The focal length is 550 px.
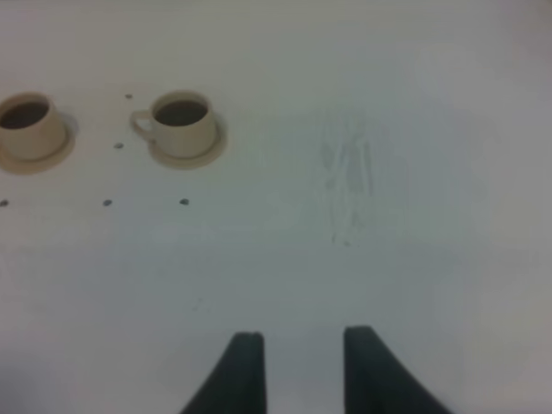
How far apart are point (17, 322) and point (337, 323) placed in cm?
23.3

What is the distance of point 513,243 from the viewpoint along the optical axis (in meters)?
0.430

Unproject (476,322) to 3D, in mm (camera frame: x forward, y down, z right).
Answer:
(386, 81, 141)

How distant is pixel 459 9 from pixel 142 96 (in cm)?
38.6

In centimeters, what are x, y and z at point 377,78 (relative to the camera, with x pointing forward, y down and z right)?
(57.9, -13.4, 10.7)

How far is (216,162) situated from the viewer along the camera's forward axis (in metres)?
0.507

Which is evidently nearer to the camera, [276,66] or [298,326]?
[298,326]

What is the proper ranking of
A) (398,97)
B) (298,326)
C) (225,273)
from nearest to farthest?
(298,326) < (225,273) < (398,97)

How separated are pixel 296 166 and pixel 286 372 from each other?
19.7 cm

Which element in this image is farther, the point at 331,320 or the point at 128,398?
the point at 331,320

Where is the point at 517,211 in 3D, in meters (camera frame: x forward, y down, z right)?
(0.451, 0.004, 0.198)

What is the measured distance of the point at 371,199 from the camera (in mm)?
468

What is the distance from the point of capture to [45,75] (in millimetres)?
607

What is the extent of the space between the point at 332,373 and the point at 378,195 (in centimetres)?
16.8

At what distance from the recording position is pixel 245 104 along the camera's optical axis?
561 mm

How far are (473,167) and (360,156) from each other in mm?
99

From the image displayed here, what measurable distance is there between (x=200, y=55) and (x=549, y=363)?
57.6 centimetres

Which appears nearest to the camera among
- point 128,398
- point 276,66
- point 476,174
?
point 128,398

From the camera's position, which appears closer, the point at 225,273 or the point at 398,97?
the point at 225,273

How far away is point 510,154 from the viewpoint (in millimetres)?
496

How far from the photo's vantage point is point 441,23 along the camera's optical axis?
2.106 ft

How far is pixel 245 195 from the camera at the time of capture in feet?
1.568

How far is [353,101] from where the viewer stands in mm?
556
